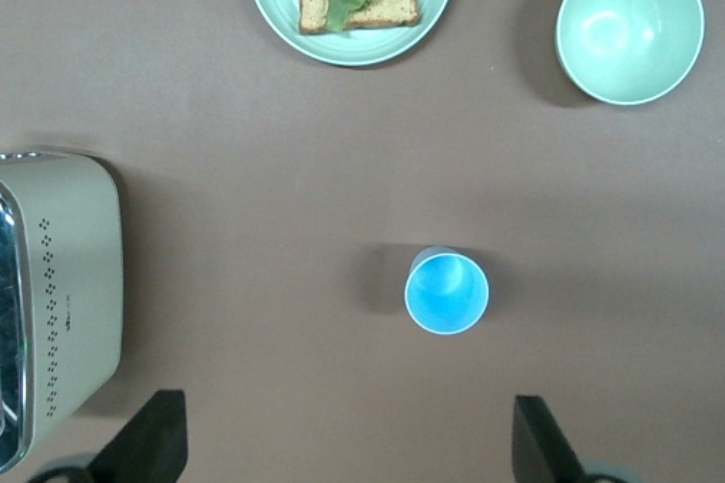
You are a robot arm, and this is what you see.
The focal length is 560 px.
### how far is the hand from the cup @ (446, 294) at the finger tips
About 42.9 cm.

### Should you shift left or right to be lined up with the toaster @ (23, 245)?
Left.

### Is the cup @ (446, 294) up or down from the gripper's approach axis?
Down.

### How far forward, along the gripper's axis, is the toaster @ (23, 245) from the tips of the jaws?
About 24.6 cm.

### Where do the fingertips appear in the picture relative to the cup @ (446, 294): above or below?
Below.

